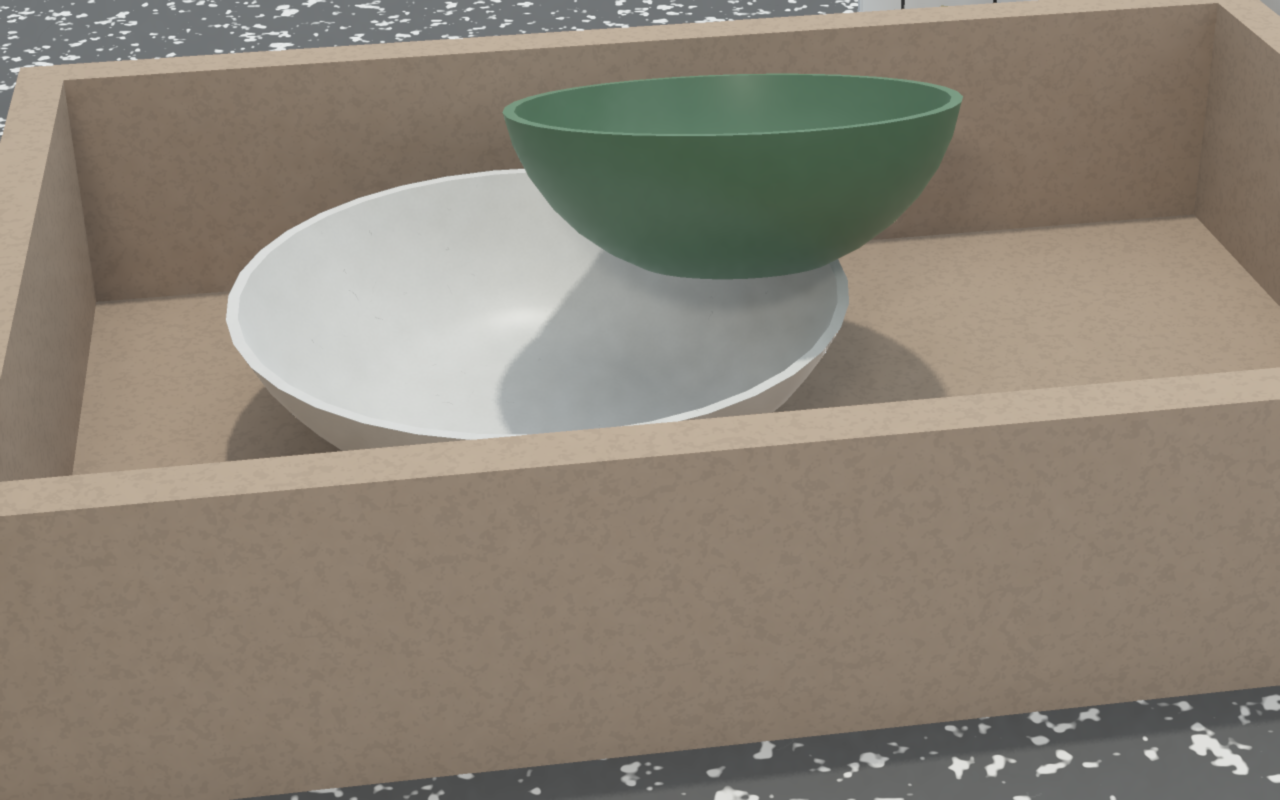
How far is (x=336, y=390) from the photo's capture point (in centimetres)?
59.8

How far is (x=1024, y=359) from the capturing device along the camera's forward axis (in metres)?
0.634

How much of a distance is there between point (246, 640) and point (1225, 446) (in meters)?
0.209

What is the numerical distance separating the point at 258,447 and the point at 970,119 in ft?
0.821

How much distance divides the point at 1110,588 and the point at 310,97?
11.73 inches

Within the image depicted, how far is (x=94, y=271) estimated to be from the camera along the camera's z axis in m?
0.672

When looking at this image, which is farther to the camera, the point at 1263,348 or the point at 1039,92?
the point at 1039,92

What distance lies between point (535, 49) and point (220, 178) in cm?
10.3

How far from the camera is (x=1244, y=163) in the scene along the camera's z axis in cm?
67.8

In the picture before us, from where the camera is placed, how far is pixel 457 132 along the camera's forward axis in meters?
0.669

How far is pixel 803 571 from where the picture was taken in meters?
0.465

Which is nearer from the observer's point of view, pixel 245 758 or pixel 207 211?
pixel 245 758

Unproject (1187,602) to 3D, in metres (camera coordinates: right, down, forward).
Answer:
(0.120, 0.045, 0.484)

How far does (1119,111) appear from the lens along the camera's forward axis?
2.296 ft

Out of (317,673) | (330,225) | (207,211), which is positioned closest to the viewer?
(317,673)

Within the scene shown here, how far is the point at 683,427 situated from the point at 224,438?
0.623 ft

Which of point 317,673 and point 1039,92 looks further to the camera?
point 1039,92

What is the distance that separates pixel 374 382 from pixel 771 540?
186mm

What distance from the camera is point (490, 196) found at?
25.68 inches

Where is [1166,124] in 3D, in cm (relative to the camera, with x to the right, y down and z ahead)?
(16.9, -8.8, 70.5)

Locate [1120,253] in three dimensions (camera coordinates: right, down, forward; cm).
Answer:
(15.2, -4.6, 69.6)

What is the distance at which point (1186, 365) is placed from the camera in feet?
2.065

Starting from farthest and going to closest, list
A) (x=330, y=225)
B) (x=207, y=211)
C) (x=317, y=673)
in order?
(x=207, y=211), (x=330, y=225), (x=317, y=673)
